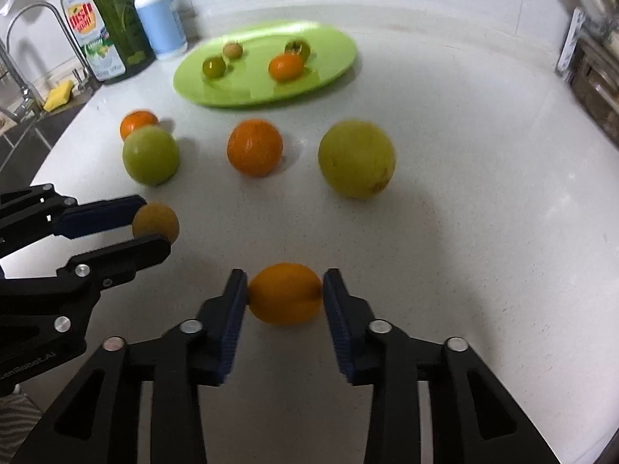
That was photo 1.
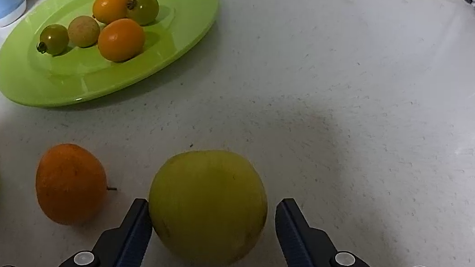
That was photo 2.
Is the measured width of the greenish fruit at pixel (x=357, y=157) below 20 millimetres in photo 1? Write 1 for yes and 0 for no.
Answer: 0
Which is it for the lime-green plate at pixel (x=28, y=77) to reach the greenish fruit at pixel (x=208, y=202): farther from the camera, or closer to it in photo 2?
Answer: closer
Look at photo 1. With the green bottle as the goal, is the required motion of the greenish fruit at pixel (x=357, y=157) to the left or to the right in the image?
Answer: left
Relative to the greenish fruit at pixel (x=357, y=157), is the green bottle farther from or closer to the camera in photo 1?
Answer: farther
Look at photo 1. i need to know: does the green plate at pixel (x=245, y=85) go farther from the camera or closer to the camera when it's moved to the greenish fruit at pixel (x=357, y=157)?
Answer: closer
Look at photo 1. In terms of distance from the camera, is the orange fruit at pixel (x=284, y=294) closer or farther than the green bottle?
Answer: closer
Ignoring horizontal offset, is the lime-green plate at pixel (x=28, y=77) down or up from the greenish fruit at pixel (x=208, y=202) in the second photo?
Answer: up
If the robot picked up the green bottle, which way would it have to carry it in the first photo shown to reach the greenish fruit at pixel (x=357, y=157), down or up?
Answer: down
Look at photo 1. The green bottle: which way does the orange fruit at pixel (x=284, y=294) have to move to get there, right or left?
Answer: left
